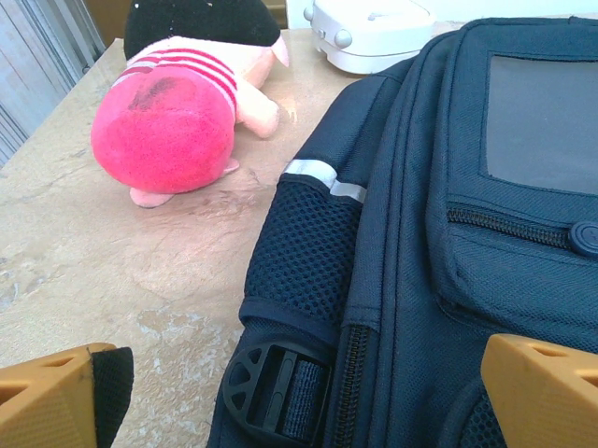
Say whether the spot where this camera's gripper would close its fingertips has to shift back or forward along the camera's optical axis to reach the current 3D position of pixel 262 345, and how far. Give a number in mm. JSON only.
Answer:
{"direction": "forward", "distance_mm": 28}

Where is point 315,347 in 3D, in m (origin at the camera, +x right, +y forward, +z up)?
(0.007, 0.122, -0.041)

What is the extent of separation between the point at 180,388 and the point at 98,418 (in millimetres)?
79

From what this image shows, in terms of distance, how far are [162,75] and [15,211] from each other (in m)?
0.134

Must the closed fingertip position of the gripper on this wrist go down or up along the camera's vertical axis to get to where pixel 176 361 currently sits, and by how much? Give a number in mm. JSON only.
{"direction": "down", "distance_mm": 27}

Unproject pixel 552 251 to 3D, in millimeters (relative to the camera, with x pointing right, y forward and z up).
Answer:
(87, 123, -9)

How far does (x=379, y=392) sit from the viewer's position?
10.5 cm

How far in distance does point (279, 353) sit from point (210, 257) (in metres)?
0.089

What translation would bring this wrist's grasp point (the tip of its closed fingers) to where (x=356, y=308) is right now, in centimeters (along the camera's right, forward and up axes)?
(1.8, 2.7, 0.7)

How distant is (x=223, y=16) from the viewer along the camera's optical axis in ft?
0.794

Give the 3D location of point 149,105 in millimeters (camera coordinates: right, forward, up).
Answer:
(-80, 198, 64)

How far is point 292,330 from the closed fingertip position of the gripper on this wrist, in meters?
0.032

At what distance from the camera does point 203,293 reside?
7.25 inches

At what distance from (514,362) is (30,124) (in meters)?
0.414

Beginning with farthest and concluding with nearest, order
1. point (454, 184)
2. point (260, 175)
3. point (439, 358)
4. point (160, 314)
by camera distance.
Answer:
point (260, 175) → point (160, 314) → point (454, 184) → point (439, 358)

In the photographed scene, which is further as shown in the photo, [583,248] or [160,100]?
[160,100]

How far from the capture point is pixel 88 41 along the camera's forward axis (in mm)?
390

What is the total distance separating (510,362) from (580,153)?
110 millimetres

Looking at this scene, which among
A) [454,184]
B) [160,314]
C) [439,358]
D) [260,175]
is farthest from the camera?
[260,175]

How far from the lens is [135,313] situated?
180 millimetres

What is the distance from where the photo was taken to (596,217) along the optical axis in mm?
126

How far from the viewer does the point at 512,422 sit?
80 mm

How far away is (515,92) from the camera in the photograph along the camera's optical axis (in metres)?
0.168

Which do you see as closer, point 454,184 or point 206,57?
point 454,184

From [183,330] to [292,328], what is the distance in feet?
0.235

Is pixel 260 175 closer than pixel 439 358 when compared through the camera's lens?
No

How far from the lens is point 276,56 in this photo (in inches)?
10.58
